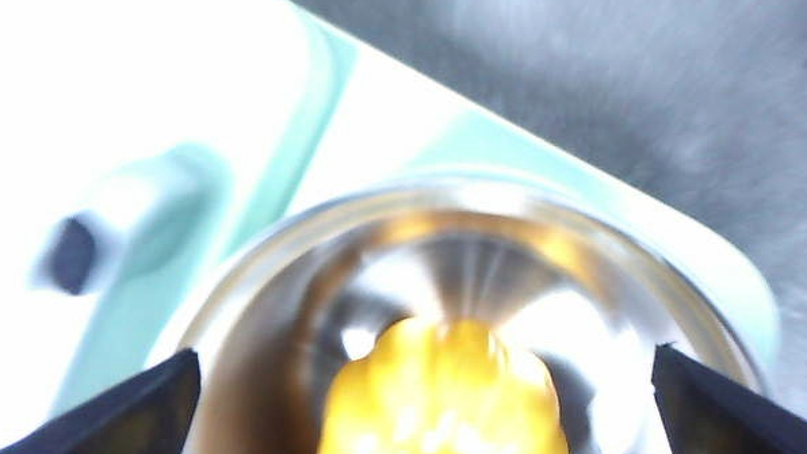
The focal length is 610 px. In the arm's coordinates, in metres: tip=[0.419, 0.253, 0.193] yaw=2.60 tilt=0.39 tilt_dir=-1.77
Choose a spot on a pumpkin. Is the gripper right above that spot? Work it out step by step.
Pumpkin: at (443, 438)
Going straight down, the gripper lands at: (455, 317)
Gap right in the image ≈ -0.002 m
Gap up in the image ≈ -0.032 m
Image right, in the arm's axes = (cos(yaw), sin(yaw)) = (cos(2.60), sin(2.60)) = (-0.857, 0.516)
Image up, in the arm's axes = (-sin(yaw), cos(yaw)) = (-0.516, -0.857)
Move = gap right × image right + gap up × image up = -0.002 × (-0.857, 0.516) + (-0.032) × (-0.516, -0.857) = (0.018, 0.026) m
Goal = tip + move = (0.419, 0.253) + (0.018, 0.026) = (0.437, 0.279) m
Length of the move = √(0.018² + 0.026²) = 0.032 m
Lined up (within 0.02 m)? 0.032 ≥ 0.02, so no
